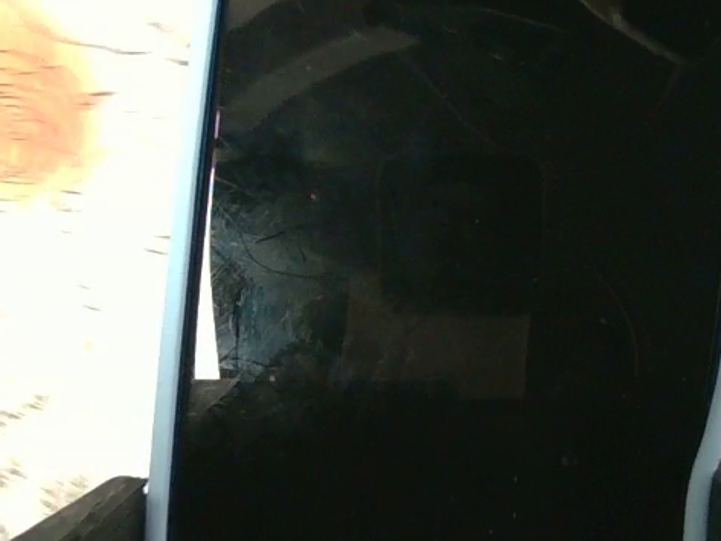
**How far away from the viewer does the point at (599, 479) sit? Tell me briefly.**
0.086 m or so.

**Would you say the point at (54, 23) sits under 0.3 m away from the camera?**
Yes

**Tell me how far into the scene the point at (573, 334) sits, measured from the camera. Tell me briefly.**
It's 0.086 m away.

**Guess how far the point at (409, 32) is from the lens. Tell me briefly.**
The camera is 0.087 m from the point at (409, 32).

**From the viewpoint of this shot, is the point at (615, 407) under 0.1 m away?**
Yes

**How far from the camera would you say the point at (323, 294) is? Tell me briefly.**
Somewhere near 0.088 m.

**What distance separates the point at (538, 17) from the camera? Tell me briefly.**
It's about 0.087 m away.

